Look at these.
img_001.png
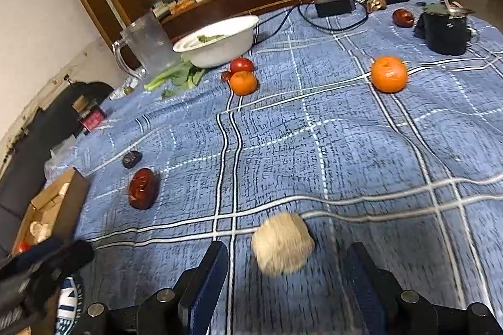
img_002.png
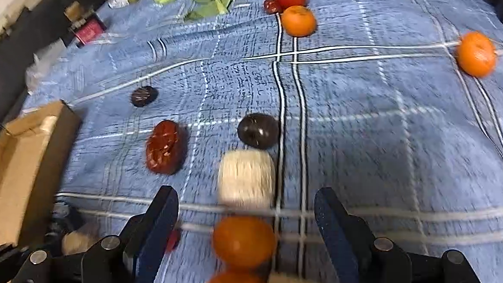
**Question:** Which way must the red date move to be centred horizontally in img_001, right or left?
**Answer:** Left

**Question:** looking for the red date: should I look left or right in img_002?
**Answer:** Left

